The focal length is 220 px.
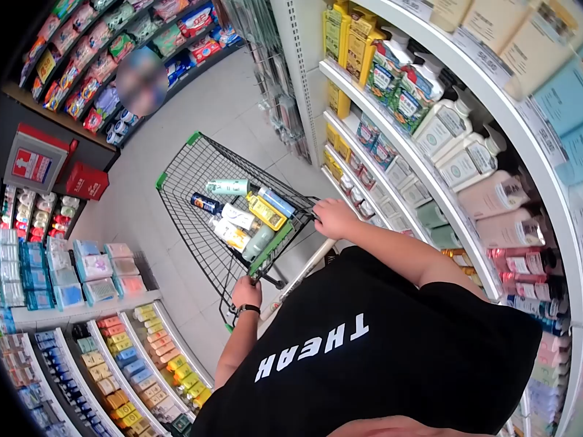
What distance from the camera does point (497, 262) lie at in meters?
0.388

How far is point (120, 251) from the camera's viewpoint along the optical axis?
1469 millimetres

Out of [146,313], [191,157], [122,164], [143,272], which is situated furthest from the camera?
[122,164]

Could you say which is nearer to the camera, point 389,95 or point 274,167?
point 389,95

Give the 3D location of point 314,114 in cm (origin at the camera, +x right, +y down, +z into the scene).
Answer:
(9.1, -45.4, 89.2)

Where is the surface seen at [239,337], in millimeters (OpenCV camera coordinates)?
(-139, 302, 504)

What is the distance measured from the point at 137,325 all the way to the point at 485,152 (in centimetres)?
225.6

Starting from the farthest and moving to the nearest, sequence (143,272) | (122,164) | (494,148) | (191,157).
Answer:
(122,164) > (143,272) > (191,157) > (494,148)

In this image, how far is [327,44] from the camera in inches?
18.78

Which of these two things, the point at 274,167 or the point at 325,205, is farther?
the point at 274,167

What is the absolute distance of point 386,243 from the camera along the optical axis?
45.2cm

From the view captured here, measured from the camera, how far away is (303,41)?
48.5 cm

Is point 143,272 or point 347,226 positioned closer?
point 347,226

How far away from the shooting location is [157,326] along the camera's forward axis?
1415 millimetres

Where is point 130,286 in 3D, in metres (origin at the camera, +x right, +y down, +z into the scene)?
(-1.271, 0.506, 1.345)

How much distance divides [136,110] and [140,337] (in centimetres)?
229.6

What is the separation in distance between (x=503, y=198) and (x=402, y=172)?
38.7 cm

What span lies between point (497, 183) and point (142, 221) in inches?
99.59

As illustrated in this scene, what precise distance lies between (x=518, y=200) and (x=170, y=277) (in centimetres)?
219.9

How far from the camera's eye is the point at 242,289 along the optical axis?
65.2cm

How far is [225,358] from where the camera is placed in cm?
42.7

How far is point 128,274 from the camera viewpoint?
4.564 ft

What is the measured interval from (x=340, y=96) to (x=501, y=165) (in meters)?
0.590
